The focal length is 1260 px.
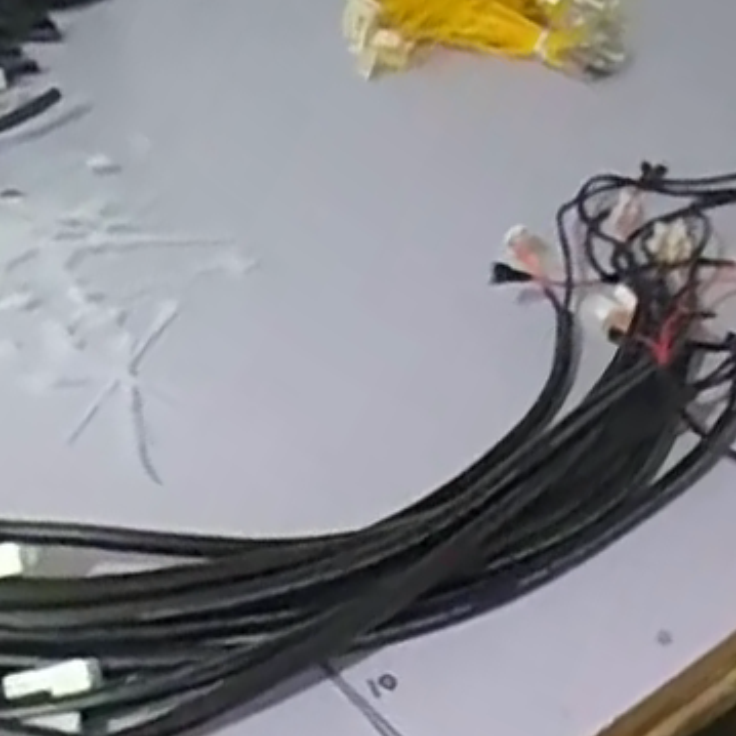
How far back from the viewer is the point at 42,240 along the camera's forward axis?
2.000ft

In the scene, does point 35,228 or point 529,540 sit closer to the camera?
point 529,540

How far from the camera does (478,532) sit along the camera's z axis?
42.5cm

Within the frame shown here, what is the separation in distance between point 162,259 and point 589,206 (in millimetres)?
212

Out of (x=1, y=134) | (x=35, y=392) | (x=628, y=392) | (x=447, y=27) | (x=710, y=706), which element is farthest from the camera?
(x=447, y=27)

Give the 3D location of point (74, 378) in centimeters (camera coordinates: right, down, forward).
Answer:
(-11.9, 0.5, 52.8)

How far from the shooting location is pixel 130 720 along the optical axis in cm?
38.1

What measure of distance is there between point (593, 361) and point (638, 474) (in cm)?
8.4

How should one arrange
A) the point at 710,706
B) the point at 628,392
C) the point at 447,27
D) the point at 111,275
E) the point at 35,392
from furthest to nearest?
the point at 447,27 > the point at 111,275 > the point at 35,392 > the point at 628,392 > the point at 710,706

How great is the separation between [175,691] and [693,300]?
0.30 m

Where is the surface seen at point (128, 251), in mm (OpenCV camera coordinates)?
(-114, -55, 621)

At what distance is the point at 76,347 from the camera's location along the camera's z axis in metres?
0.54

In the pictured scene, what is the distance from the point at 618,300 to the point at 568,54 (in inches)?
11.29

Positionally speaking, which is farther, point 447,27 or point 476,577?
point 447,27

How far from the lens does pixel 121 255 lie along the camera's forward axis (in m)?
0.62

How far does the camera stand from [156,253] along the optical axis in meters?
0.62

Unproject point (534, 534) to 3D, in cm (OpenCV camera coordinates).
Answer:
(5.7, 5.7, 42.7)

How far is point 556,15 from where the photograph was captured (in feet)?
2.60

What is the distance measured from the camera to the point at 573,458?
445 mm

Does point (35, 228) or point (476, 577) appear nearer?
point (476, 577)

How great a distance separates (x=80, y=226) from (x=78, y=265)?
30 millimetres

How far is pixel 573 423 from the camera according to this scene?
45.4 centimetres

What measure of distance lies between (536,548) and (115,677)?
143mm
